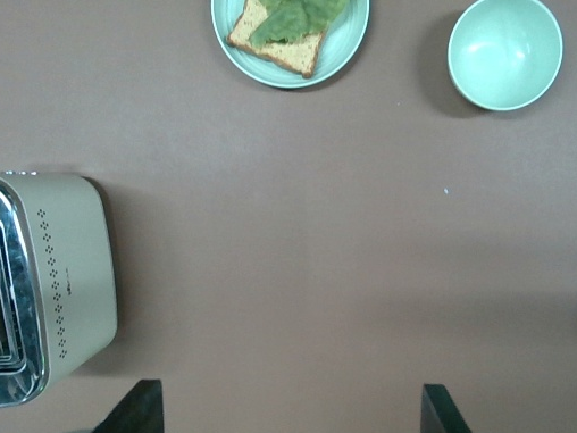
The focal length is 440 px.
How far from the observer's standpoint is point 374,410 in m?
0.62

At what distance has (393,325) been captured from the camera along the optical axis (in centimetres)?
60.8

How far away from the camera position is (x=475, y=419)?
60.5 centimetres

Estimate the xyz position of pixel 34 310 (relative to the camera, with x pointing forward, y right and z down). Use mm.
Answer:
(473, -265, 99)

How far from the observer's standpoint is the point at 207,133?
615mm

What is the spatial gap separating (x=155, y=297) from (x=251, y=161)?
0.24 m

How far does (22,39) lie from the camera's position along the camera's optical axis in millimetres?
631

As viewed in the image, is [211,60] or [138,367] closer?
[211,60]

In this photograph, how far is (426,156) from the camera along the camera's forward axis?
1.919ft

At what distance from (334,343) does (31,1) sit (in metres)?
0.62

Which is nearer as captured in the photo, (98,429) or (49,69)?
(98,429)

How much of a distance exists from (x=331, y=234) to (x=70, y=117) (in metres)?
0.39

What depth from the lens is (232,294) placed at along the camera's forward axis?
0.63 m

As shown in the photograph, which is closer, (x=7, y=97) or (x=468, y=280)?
(x=468, y=280)

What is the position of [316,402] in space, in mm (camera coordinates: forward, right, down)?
(629, 41, 273)

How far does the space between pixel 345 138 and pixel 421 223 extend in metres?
0.15

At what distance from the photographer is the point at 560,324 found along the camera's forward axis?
1.910 feet

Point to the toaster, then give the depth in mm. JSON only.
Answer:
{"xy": [28, 288], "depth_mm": 470}
